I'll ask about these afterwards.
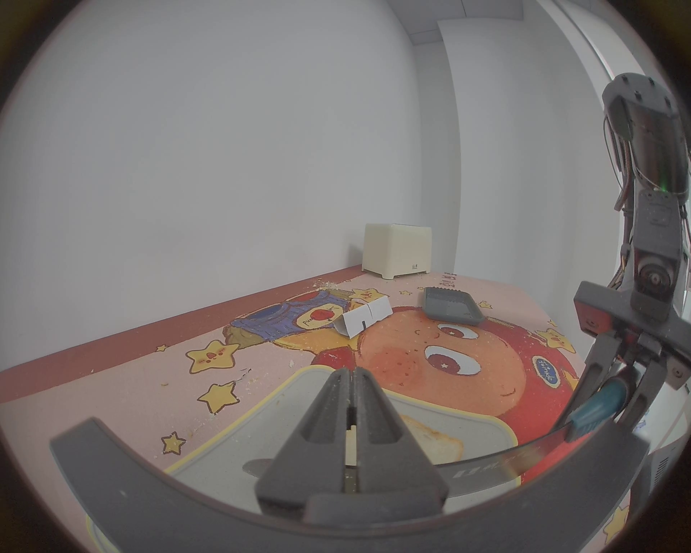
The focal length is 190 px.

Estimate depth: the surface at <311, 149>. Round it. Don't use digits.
seventeen inches

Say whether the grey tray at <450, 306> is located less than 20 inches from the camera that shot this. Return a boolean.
true

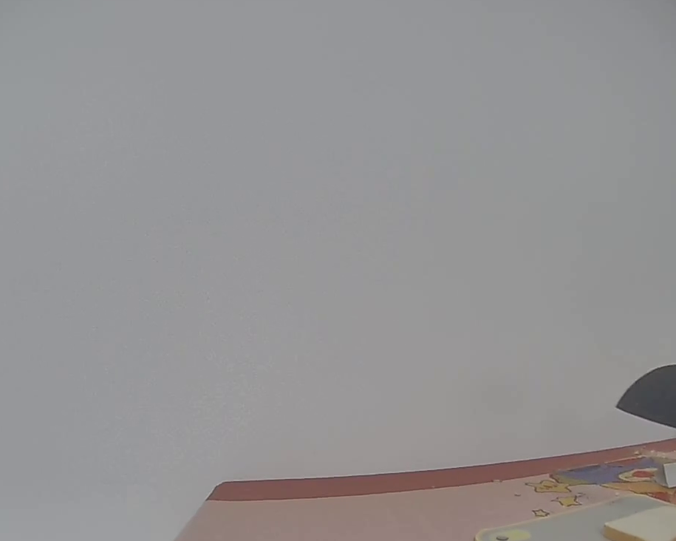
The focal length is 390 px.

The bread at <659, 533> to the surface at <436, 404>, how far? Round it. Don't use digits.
sixteen inches

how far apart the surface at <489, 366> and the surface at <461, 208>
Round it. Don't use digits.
twelve inches

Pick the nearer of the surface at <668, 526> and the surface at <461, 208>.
the surface at <668, 526>

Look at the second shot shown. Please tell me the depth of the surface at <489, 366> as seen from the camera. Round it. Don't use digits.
twenty-five inches

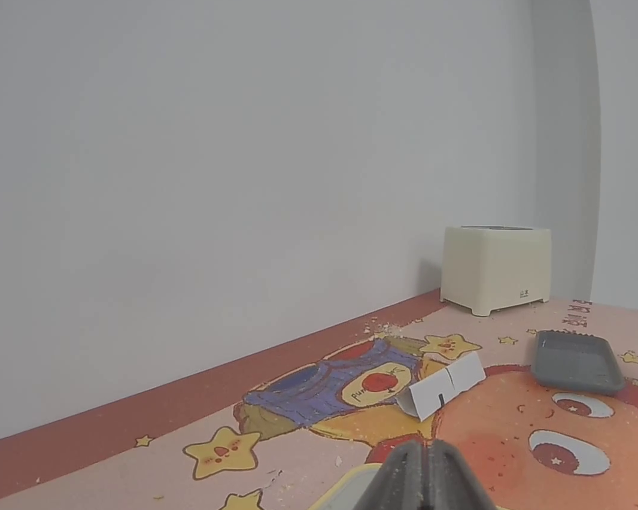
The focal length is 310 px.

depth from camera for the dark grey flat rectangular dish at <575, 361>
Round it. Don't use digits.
eleven inches

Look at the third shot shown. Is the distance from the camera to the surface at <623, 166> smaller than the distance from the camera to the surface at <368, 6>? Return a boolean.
false

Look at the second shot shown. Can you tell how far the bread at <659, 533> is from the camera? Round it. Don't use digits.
nine inches

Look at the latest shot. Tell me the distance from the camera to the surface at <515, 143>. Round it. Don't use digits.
forty inches

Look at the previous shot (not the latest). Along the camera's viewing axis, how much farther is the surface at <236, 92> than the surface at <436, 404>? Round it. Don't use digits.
five inches

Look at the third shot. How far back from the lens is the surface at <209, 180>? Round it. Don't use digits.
fifteen inches

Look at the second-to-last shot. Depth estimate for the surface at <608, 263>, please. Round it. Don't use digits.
twenty-eight inches

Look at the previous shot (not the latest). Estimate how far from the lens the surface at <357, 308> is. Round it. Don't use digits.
twenty-five inches

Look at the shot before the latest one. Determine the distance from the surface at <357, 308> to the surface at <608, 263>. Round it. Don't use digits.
twenty-one inches

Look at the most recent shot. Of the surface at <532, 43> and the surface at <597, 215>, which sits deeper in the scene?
the surface at <532, 43>

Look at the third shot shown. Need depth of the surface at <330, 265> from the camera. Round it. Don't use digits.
twenty inches

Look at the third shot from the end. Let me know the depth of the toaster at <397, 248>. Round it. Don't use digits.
twenty-one inches

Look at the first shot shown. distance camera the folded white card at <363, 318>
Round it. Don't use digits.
ten inches

